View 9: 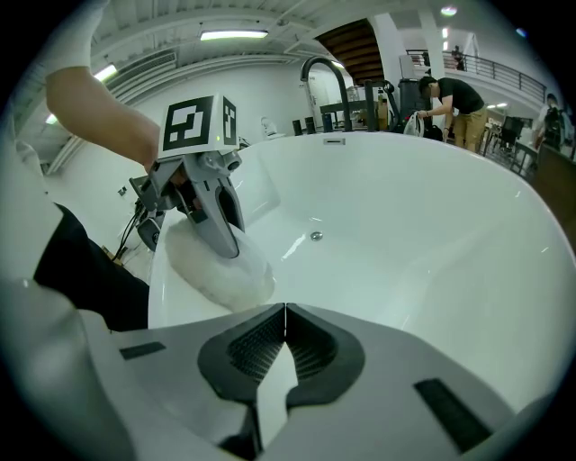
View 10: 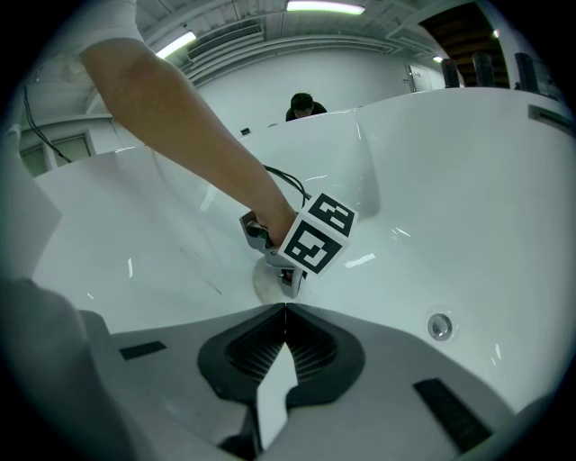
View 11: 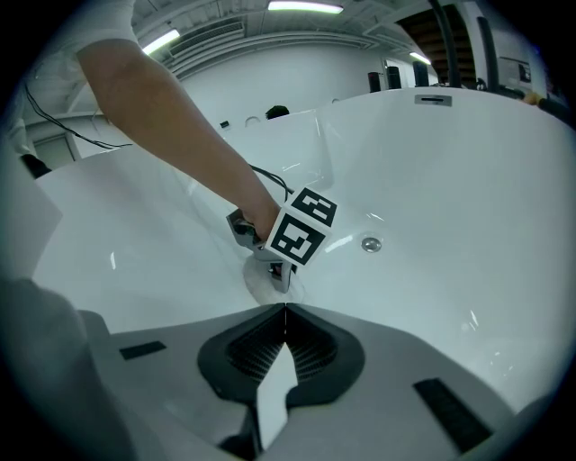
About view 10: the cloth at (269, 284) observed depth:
24.9 centimeters.
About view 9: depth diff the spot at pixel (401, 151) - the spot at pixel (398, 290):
-8.6 centimeters.
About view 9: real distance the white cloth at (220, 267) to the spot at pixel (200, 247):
3.4 centimeters.
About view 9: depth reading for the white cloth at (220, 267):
15.7 centimeters.
